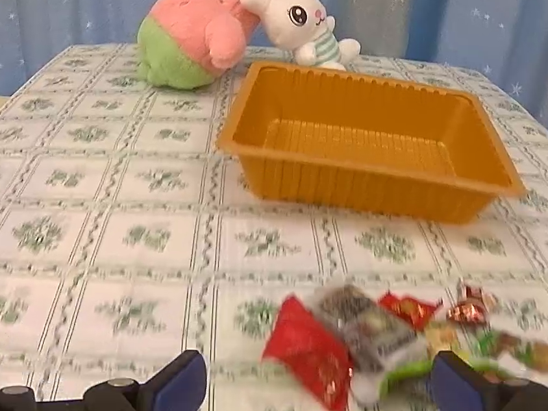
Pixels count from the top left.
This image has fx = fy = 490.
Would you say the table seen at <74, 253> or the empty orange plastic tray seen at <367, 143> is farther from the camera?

The empty orange plastic tray.

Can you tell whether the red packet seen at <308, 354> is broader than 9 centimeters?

Nope.

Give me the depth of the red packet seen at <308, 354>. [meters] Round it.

Approximately 0.27 meters.

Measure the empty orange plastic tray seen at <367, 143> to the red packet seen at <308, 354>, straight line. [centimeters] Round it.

Approximately 33 centimeters.

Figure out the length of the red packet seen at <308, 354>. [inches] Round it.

Approximately 2 inches.

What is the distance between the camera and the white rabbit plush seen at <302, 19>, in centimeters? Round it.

Approximately 61 centimeters.

